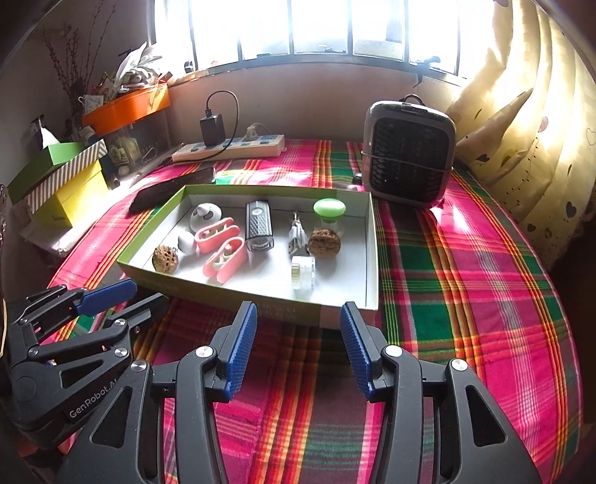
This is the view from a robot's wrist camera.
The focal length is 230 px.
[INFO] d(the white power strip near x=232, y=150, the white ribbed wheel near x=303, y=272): 0.35 m
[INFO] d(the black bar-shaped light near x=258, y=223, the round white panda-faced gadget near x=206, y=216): 0.07 m
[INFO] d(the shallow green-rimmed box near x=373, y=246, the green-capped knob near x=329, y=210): 0.06 m
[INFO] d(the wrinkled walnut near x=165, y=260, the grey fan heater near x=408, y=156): 0.28 m
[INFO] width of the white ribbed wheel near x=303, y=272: 0.02 m
